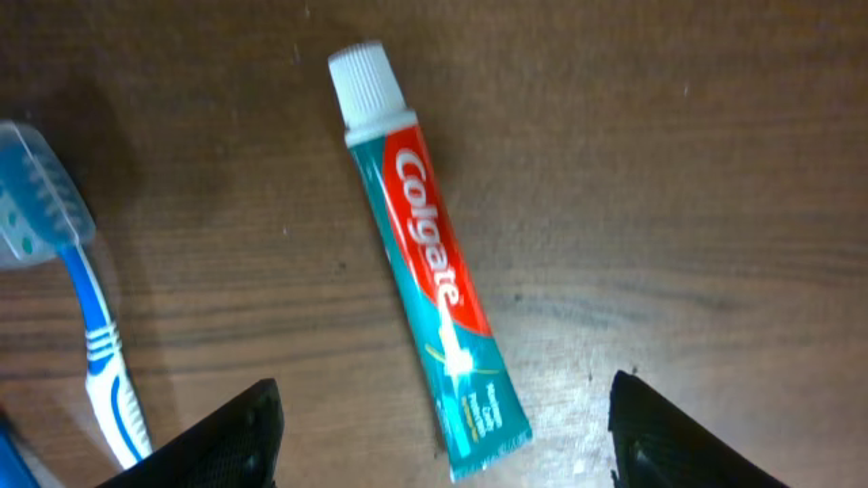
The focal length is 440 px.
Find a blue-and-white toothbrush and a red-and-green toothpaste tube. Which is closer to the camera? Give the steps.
Blue-and-white toothbrush: pixel (46, 222), depth: about 12.0 cm
Red-and-green toothpaste tube: pixel (483, 420), depth: about 14.8 cm
Compare the depths: 12.0 < 14.8
Closer: blue-and-white toothbrush
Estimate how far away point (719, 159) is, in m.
0.153
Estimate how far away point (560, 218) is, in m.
0.151
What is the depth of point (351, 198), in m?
0.142
